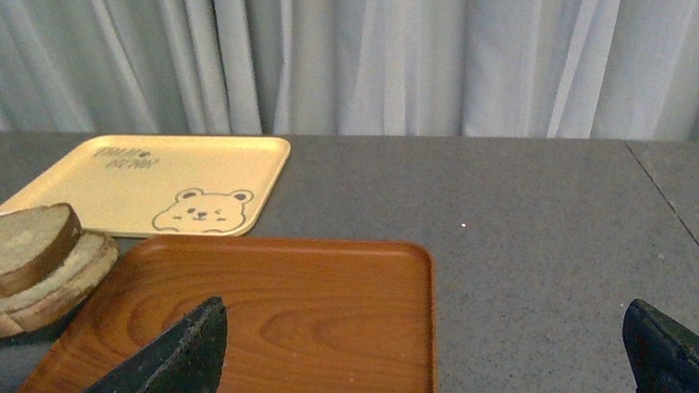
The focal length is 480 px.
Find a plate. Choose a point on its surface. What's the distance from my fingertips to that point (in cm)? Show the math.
Where the fingertips would meet: at (423, 312), depth ≈ 10.0 cm
Plate: at (133, 186), depth ≈ 61.2 cm
Forward = object depth - fingertip depth = 61.2 - 10.0 = 51.2 cm
Right of the fingertips ≈ -33.2 cm
Down from the fingertips ≈ -4.6 cm
Straight-line distance = √(forward² + right² + down²) = √(51.2² + (-33.2)² + (-4.6)²) = 61.2 cm
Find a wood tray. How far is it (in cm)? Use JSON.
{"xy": [328, 382], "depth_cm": 36.3}
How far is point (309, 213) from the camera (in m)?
0.554
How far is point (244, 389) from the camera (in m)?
0.360
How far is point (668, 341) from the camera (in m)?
0.084
